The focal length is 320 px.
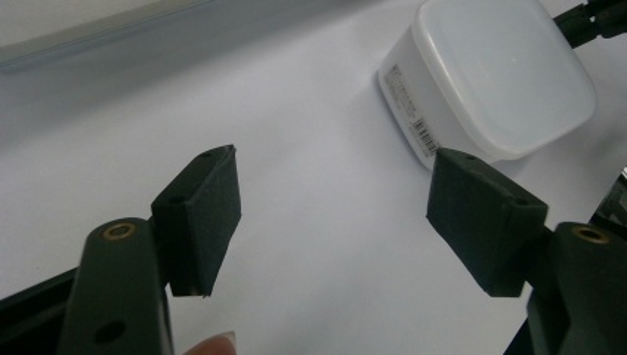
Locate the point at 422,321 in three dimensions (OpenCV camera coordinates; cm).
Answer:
(6.8, 9.0, 20.1)

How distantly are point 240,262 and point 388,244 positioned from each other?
0.095 metres

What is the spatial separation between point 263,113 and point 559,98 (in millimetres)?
197

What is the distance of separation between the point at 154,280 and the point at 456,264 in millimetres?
212

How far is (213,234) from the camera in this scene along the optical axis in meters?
0.086

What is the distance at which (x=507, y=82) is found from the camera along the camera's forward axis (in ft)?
0.650

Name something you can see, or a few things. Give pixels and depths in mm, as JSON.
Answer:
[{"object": "container", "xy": [488, 73], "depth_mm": 194}]

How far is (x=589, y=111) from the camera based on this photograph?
0.720 ft

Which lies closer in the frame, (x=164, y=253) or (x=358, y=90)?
(x=164, y=253)

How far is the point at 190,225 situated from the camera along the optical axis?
7.3 cm

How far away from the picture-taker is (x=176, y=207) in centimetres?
7.2

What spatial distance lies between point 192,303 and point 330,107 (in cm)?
15.2

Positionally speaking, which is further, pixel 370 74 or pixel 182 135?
pixel 370 74

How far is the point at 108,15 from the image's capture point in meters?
0.184

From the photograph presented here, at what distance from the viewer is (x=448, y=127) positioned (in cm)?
20.0

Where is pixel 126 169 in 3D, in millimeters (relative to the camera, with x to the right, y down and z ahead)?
(-101, -5, 173)

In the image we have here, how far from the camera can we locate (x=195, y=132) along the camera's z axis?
7.55 inches

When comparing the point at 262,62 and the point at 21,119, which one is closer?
the point at 21,119
